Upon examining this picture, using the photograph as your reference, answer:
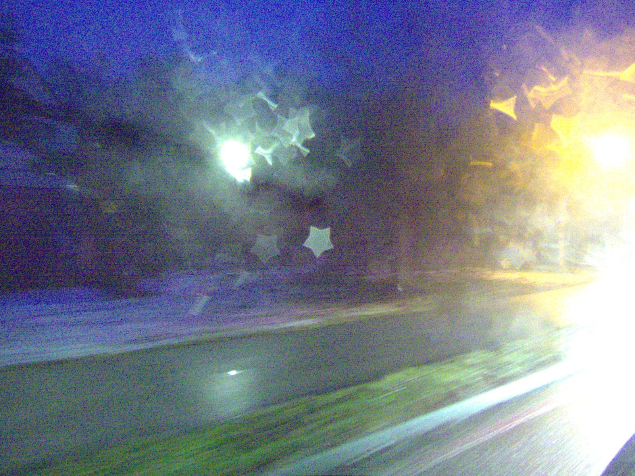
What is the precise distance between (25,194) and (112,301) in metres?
9.61

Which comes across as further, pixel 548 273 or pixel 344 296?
pixel 548 273

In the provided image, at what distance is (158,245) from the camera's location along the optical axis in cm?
1718

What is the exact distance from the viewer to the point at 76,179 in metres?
19.1

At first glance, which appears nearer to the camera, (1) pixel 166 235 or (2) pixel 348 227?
(1) pixel 166 235

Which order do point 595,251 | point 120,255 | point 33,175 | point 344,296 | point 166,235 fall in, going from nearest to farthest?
point 344,296 < point 120,255 < point 166,235 < point 33,175 < point 595,251

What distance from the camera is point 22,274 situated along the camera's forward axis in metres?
16.7

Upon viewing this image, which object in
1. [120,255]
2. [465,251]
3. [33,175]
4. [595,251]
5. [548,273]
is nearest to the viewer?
[548,273]

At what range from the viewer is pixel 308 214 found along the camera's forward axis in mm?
18945

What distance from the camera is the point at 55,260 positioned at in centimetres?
1606

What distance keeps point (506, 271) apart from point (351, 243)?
7.03 metres

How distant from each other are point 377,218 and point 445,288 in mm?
9077

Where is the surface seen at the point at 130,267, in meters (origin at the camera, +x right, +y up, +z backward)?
(-7.42, -1.13, -16.00)

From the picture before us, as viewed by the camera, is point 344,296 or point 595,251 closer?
point 344,296

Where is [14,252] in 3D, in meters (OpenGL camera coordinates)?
(-12.37, -0.54, -16.64)

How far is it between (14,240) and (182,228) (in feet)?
21.4

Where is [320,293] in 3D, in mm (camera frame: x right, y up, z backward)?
(86, -1458, -10732)

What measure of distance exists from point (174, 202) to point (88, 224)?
483 centimetres

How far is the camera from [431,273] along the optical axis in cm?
1599

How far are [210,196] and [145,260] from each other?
16.9 ft

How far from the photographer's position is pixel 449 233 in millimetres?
20476

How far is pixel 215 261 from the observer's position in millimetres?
16290

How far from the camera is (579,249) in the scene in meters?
25.0
